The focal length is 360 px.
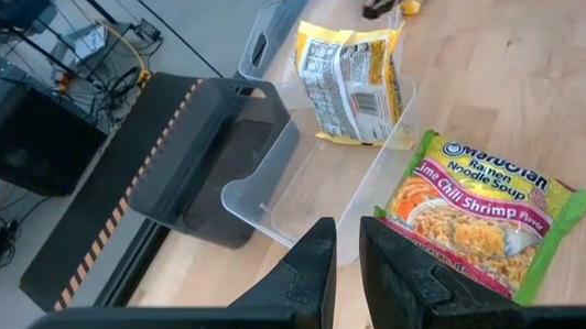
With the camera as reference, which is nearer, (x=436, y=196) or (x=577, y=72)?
(x=436, y=196)

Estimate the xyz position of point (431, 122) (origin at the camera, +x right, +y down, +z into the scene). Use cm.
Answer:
(15.4, -4.7, 38.8)

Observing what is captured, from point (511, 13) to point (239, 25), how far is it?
2065mm

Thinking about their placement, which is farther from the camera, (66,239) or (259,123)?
(66,239)

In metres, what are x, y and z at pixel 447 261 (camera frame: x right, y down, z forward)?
(0.129, 0.081, 0.287)

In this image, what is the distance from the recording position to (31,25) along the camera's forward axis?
2.57m

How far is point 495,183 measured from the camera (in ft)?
0.96

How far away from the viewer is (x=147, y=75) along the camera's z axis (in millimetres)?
2436

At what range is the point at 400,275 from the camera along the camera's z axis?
0.07 m

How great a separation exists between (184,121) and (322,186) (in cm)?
19.6

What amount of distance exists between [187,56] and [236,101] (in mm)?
2045

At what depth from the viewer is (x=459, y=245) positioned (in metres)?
0.28

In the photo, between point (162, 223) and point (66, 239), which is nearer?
point (162, 223)

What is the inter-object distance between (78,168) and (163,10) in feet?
4.59

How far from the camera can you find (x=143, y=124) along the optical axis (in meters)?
2.18

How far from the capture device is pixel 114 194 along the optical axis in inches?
78.58

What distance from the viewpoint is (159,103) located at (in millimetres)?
2210

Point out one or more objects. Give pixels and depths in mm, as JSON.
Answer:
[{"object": "yellow packet", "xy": [348, 78], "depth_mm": 335}, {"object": "green-edged Lime Chili Shrimp packet", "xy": [475, 209], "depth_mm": 289}]
